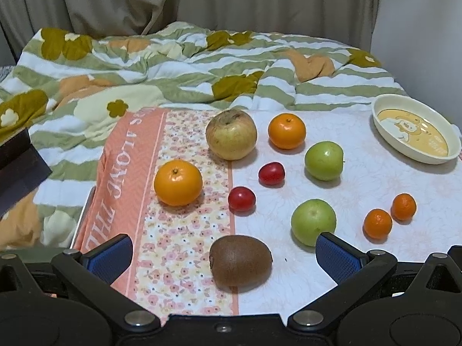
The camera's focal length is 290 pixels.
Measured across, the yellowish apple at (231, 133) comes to 6.9 cm.
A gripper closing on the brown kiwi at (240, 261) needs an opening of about 6.2 cm.
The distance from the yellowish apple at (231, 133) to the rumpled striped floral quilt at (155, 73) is 74.2 cm.
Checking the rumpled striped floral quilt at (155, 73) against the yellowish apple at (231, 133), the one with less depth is the yellowish apple.
